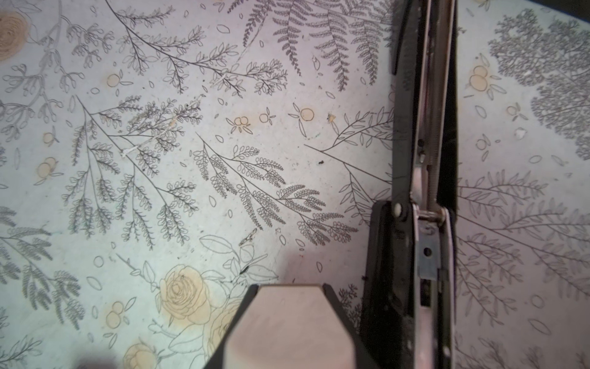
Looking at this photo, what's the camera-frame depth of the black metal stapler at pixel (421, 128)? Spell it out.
ten centimetres

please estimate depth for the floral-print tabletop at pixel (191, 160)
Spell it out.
thirteen centimetres

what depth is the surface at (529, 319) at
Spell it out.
eleven centimetres

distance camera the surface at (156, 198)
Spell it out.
thirteen centimetres

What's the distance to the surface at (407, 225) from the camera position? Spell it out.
ten centimetres

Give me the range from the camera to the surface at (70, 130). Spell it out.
fourteen centimetres

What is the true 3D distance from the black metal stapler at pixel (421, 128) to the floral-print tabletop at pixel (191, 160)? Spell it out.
thirteen centimetres

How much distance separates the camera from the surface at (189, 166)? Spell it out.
thirteen centimetres

